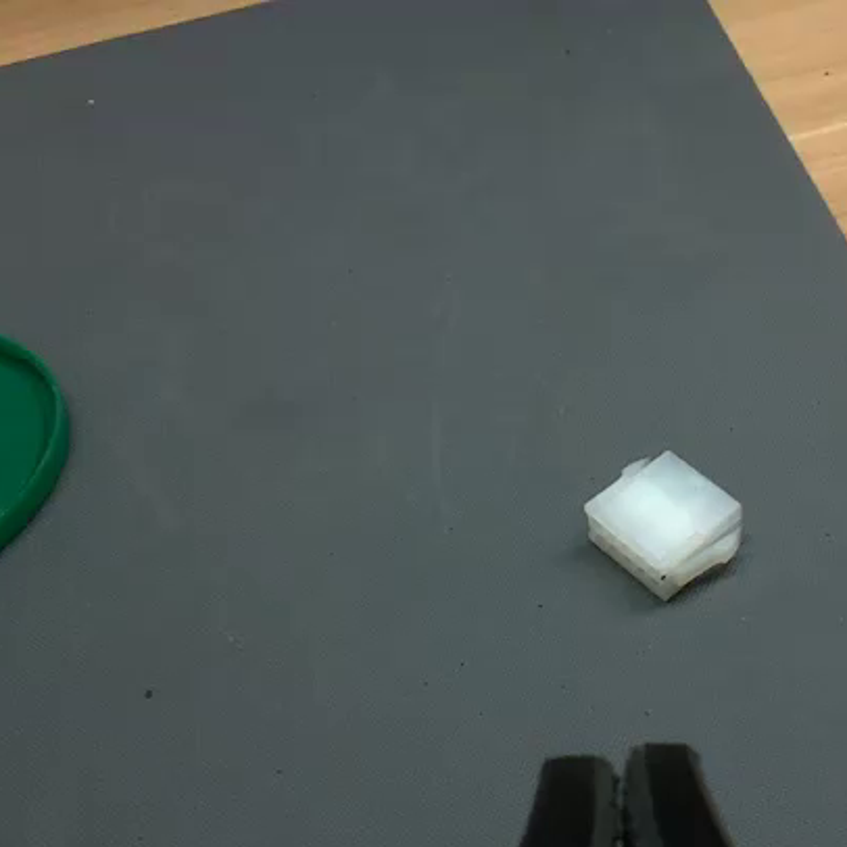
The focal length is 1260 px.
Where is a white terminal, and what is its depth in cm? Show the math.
Pixel: (666, 520)
Edge pixels: (616, 481), (717, 565)
Apparent size = √((717 − 616)² + (565 − 481)²) = 131 px
Real size ≈ 2.8 cm
Depth = focal length × real size ÷ apparent size = 1260 × 2.8 ÷ 131 = 26.9 cm
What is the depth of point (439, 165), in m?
0.364
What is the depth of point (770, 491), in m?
0.280
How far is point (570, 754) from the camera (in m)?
0.246
